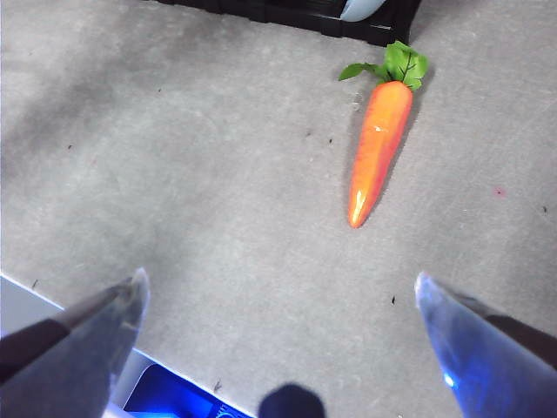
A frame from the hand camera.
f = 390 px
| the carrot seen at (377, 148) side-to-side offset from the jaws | Right by 8 cm. |
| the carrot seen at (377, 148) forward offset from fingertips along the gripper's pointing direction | 23 cm. |
